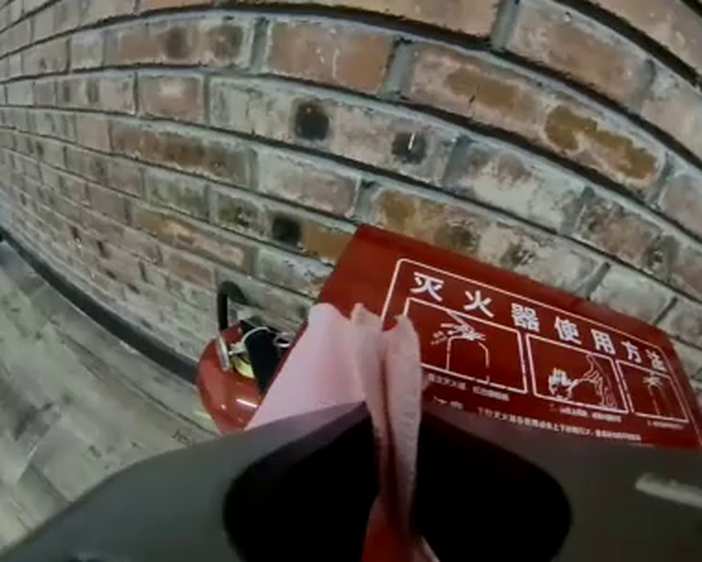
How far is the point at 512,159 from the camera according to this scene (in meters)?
0.192

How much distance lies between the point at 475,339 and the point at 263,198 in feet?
0.800

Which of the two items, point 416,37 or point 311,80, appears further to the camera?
point 311,80

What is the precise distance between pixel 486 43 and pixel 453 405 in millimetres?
244

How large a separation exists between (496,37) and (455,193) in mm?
128

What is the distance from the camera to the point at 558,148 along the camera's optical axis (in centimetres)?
17.4

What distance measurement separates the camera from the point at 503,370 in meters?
0.151

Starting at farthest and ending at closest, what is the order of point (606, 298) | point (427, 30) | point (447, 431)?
point (606, 298) → point (427, 30) → point (447, 431)

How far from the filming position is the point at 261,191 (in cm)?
28.0

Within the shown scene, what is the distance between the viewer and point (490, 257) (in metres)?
0.248

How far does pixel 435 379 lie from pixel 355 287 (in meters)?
0.076

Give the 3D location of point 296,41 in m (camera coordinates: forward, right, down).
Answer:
(0.186, -0.049, -0.197)

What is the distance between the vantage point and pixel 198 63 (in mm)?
215

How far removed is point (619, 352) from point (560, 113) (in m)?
0.201

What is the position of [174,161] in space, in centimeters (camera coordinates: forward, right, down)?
(28.9, -21.2, -13.9)

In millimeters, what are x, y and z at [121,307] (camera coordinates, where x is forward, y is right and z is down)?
(573, -550, 68)

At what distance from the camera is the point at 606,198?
18.0 centimetres

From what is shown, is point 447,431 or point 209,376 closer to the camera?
point 447,431

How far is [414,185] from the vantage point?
0.759 ft

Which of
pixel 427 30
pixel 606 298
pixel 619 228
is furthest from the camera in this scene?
pixel 606 298

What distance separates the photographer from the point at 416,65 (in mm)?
174

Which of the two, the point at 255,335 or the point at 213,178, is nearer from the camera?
the point at 255,335

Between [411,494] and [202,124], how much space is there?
13.55 inches
